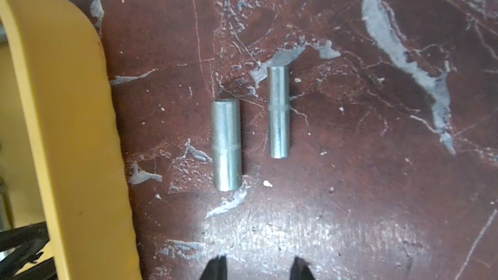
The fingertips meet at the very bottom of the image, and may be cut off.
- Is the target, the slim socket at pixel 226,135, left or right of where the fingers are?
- left
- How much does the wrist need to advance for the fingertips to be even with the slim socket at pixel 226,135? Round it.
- about 0.07 m
